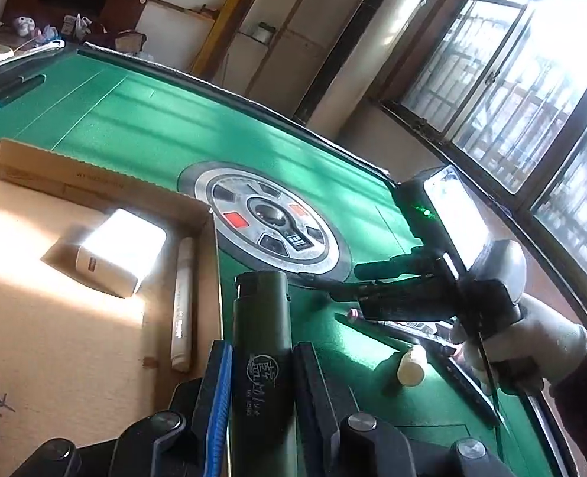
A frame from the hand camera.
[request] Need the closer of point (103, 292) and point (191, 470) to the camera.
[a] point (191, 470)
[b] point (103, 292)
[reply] [a] point (191, 470)
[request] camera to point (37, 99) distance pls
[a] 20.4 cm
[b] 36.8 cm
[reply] [b] 36.8 cm
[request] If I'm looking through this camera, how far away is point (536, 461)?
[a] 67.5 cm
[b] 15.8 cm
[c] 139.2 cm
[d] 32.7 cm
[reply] [d] 32.7 cm
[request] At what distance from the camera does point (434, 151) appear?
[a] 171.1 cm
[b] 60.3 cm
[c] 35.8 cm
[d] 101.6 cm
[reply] [a] 171.1 cm
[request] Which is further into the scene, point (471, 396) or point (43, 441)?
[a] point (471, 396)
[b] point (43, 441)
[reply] [a] point (471, 396)
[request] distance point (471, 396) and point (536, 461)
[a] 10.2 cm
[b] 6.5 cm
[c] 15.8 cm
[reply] [c] 15.8 cm
